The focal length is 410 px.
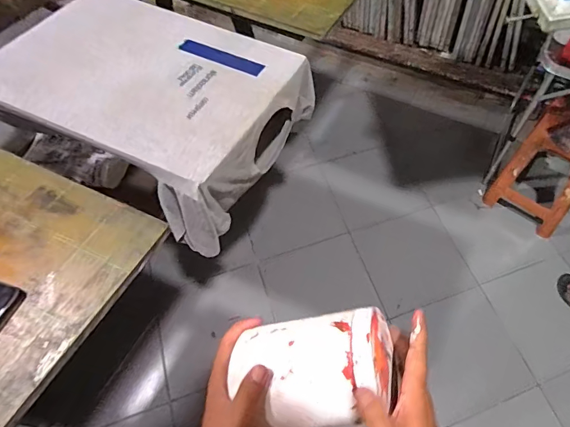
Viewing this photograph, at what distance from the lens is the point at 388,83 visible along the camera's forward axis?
2094 millimetres

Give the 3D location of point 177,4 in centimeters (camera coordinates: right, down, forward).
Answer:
(-59.0, -119.7, 246.2)

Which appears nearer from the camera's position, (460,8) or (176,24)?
(176,24)

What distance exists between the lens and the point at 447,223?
5.538 feet

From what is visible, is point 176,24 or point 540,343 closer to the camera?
point 176,24

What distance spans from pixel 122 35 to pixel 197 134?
36.2 cm

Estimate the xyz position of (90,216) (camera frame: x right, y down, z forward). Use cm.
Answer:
(-31.1, 0.6, 73.4)

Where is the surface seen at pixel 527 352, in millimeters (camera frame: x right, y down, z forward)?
(868, 499, 1337)

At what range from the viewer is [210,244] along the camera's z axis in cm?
89.6

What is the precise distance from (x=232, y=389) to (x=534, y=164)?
1.959 metres

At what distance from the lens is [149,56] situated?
3.122 ft

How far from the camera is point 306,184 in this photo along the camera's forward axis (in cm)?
175.2

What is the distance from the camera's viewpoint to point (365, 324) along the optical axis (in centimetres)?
35.4

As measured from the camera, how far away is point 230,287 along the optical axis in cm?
160.7

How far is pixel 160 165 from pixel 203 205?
100 millimetres

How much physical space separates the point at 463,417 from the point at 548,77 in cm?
114.3

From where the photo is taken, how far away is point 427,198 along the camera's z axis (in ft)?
5.649

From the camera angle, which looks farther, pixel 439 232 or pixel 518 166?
pixel 439 232

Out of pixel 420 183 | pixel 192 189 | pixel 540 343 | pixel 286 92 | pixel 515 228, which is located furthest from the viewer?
pixel 420 183

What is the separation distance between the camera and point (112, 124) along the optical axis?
864 millimetres

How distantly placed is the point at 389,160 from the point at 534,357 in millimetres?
1012

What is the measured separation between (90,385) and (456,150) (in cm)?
172.6

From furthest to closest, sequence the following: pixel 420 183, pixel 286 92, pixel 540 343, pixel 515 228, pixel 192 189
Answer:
1. pixel 420 183
2. pixel 515 228
3. pixel 540 343
4. pixel 286 92
5. pixel 192 189
